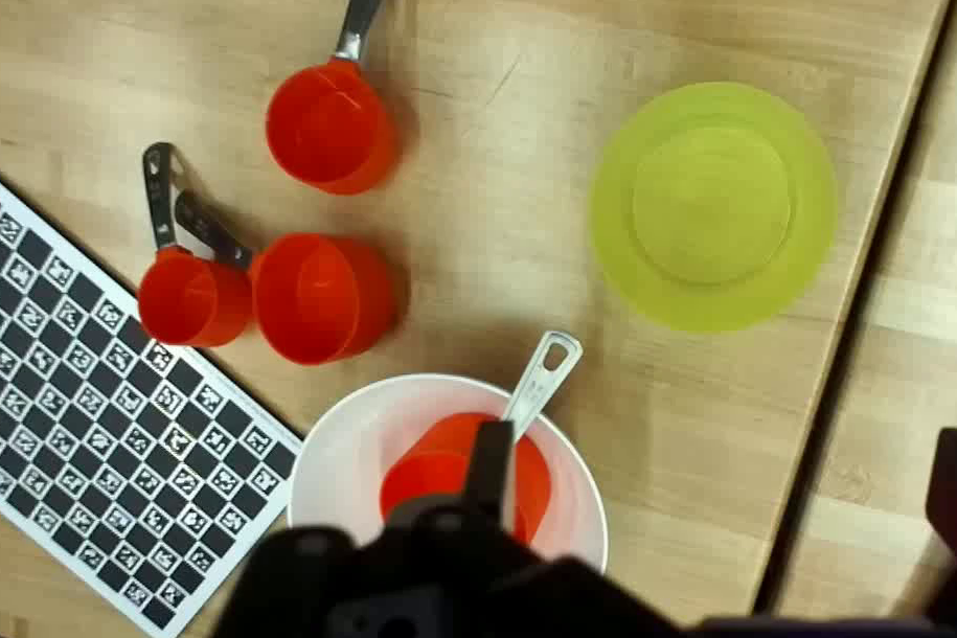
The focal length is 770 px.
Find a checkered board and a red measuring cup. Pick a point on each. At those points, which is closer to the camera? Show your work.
Checkered board: pixel (82, 420), depth: about 51.2 cm
Red measuring cup: pixel (328, 122), depth: about 42.1 cm
Compare the depths: 42.1 < 51.2
Closer: red measuring cup
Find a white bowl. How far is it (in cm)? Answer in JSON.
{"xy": [361, 436], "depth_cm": 43.8}
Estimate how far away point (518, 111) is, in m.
0.42
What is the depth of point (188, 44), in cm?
43.4
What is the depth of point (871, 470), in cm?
44.2
